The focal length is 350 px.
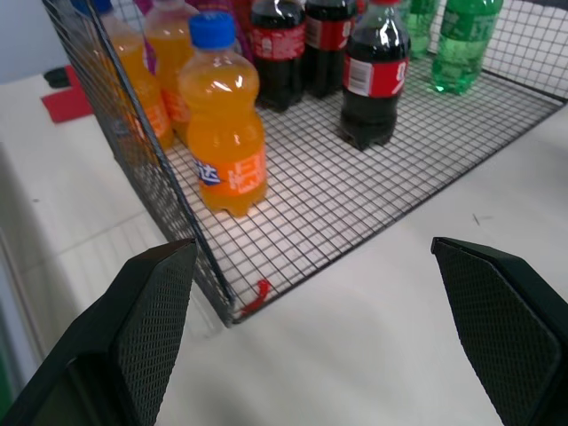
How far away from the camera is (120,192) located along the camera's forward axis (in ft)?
1.106

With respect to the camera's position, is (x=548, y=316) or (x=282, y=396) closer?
(x=548, y=316)

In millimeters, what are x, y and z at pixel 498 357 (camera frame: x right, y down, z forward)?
(46, 30, 73)

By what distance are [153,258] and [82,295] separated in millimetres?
220

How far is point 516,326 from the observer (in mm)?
68

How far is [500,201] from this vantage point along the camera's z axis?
31.2 cm

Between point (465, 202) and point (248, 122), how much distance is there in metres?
0.205

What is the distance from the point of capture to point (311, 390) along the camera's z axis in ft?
0.677

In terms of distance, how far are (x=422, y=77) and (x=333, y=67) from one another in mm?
149

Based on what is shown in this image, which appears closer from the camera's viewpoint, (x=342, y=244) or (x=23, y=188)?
(x=342, y=244)

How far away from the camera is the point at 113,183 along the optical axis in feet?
1.138

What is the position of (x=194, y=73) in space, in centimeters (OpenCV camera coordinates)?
(-5.8, -9.3, 22.9)

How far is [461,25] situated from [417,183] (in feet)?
0.660

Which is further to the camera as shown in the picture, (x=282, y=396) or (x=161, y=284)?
(x=282, y=396)

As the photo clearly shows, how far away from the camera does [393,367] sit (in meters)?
0.214

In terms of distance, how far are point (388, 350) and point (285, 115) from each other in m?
0.294

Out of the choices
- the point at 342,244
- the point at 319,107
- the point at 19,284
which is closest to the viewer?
the point at 19,284

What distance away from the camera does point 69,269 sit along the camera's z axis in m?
0.275

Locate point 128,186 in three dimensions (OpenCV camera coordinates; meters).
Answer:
(-0.152, -0.027, 0.344)

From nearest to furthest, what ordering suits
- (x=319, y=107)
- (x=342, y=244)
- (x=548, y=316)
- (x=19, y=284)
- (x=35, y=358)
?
1. (x=548, y=316)
2. (x=35, y=358)
3. (x=19, y=284)
4. (x=342, y=244)
5. (x=319, y=107)

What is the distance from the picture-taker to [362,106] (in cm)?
33.4

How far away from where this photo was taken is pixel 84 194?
13.25 inches

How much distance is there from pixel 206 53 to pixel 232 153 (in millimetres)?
70
